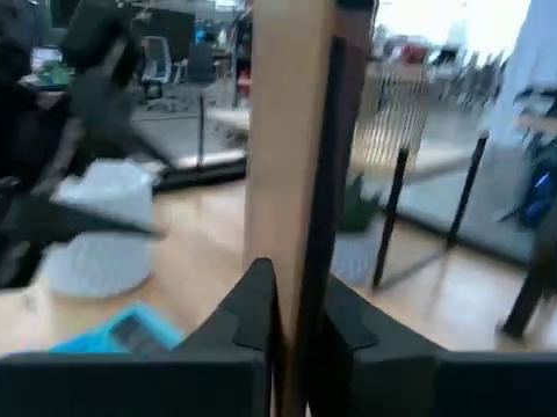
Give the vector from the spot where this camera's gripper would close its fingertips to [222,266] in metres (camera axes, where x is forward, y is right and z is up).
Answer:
(0.374, -0.076, -0.057)

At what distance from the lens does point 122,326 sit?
0.36 meters

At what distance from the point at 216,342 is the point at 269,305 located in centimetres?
1.7

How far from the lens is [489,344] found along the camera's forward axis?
0.40 metres

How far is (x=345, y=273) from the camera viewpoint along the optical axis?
464 millimetres

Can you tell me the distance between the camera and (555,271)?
38.3cm

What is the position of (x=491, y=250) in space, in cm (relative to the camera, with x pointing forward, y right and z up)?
(59.1, 32.2, -6.4)

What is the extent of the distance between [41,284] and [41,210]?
0.23 metres

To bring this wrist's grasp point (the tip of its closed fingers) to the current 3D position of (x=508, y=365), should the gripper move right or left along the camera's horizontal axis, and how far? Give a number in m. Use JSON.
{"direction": "right", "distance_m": 0.018}

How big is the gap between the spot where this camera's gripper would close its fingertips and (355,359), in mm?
53

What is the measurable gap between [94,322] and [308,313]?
14.27 inches

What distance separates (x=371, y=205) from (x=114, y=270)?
1.015ft

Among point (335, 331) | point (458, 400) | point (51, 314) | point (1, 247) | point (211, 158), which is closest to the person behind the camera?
point (458, 400)

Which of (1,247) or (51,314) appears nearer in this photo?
(1,247)

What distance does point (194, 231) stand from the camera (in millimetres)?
569

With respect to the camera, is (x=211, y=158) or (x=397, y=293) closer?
(x=397, y=293)

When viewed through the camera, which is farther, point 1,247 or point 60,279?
point 60,279

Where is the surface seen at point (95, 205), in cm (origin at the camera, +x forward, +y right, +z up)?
(37.0, -18.6, 0.3)

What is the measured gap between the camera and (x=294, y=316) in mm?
74

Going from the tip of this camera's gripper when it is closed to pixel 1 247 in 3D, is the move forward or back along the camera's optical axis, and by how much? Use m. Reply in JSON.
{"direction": "forward", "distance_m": 0.127}

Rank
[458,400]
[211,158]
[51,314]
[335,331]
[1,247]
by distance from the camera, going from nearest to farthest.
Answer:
[458,400] < [335,331] < [1,247] < [51,314] < [211,158]

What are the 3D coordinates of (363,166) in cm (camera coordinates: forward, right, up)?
(45.7, 10.1, 5.0)

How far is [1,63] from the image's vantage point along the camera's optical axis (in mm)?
195

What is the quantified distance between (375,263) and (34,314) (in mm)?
385

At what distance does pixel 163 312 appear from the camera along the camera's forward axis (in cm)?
38.7

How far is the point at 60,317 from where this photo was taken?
364 millimetres

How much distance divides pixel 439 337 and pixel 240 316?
38.9cm
